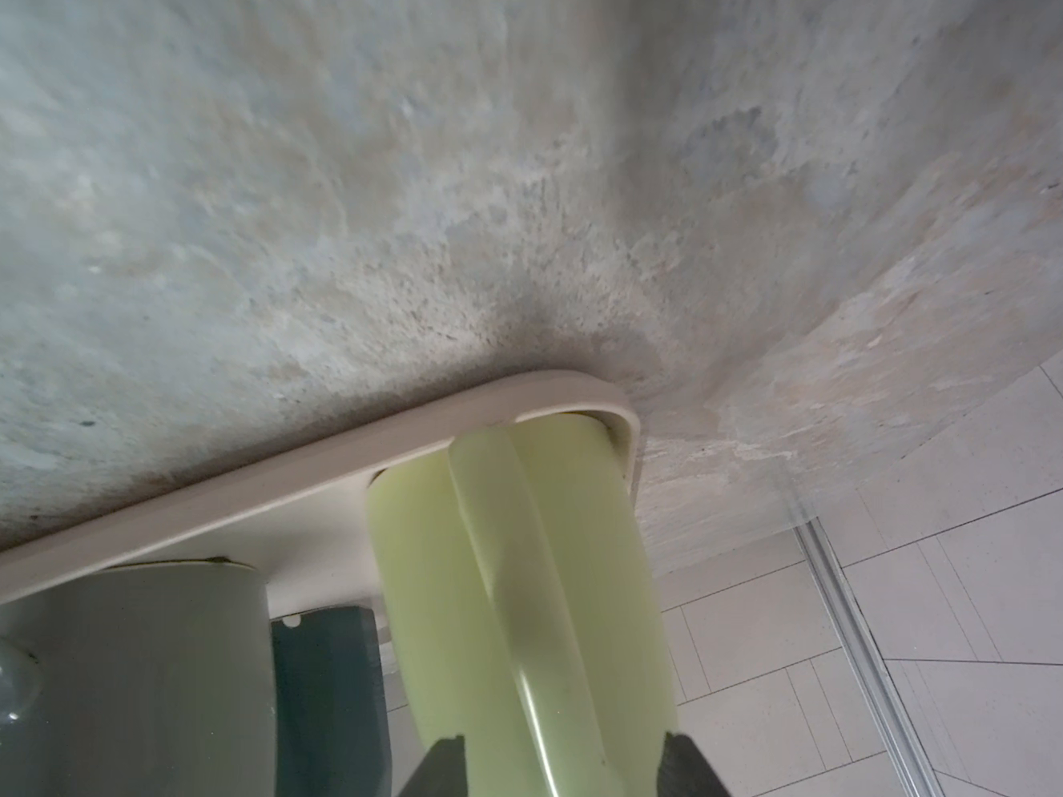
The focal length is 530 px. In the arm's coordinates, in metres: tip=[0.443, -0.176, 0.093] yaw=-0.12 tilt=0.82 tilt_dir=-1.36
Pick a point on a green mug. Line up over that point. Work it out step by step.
Green mug: pixel (517, 583)
Going straight down, the gripper lands at: (510, 604)
Offset right in the picture ≈ 0.003 m
Offset up in the picture ≈ 0.001 m
Picture right, in the arm's axes = (cos(yaw), sin(yaw)) = (cos(-0.12), sin(-0.12)) = (0.993, -0.120)
Picture up, in the arm's axes = (-sin(yaw), cos(yaw)) = (0.120, 0.993)
Move = offset right × picture right + offset up × picture up = 0.003 × (0.993, -0.120) + 0.001 × (0.120, 0.993) = (0.003, 0.001) m
New position = tip + move = (0.443, -0.176) + (0.003, 0.001) = (0.446, -0.175) m
Length of the move = √(0.003² + 0.001²) = 0.003 m
Lined up already (within 0.02 m)? 0.003 < 0.02, so yes
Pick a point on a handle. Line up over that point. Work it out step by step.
Handle: pixel (501, 517)
Going straight down, the gripper lands at: (510, 604)
Offset right in the picture ≈ 0.004 m
Offset up in the picture ≈ 0.003 m
Picture right, in the arm's axes = (cos(yaw), sin(yaw)) = (cos(-0.12), sin(-0.12)) = (0.993, -0.120)
Picture up, in the arm's axes = (-sin(yaw), cos(yaw)) = (0.120, 0.993)
Move = offset right × picture right + offset up × picture up = 0.004 × (0.993, -0.120) + 0.003 × (0.120, 0.993) = (0.004, 0.002) m
New position = tip + move = (0.443, -0.176) + (0.004, 0.002) = (0.447, -0.174) m
Length of the move = √(0.004² + 0.002²) = 0.004 m
Lined up already (within 0.02 m)? 0.004 < 0.02, so yes
